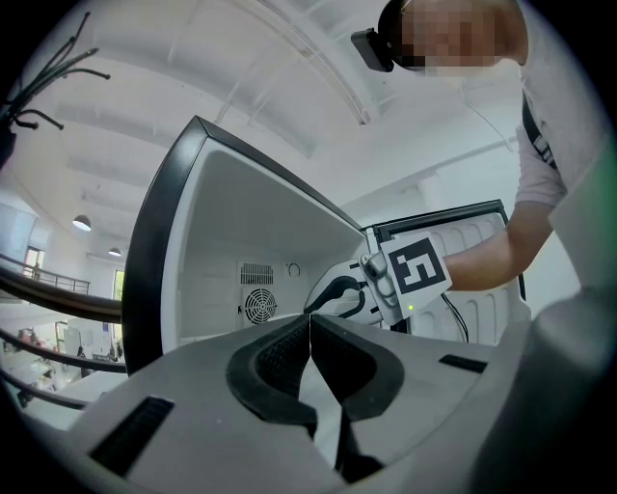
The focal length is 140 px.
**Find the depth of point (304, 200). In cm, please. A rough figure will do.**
20

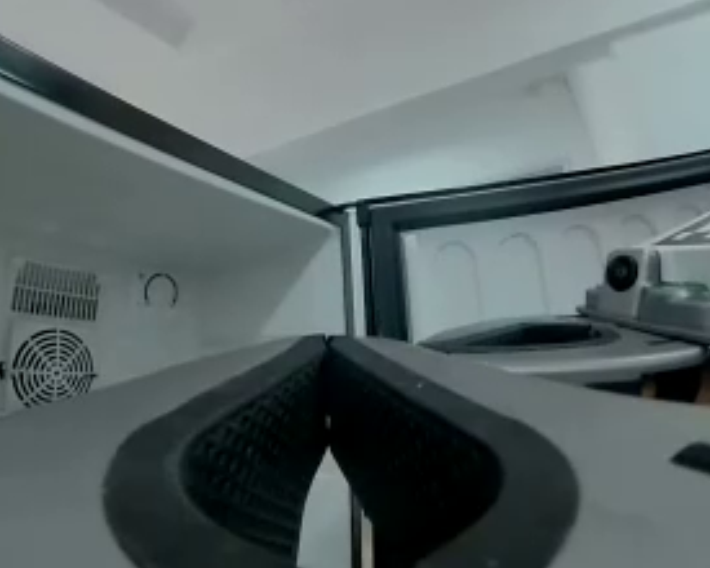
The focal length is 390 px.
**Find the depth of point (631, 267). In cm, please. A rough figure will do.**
17

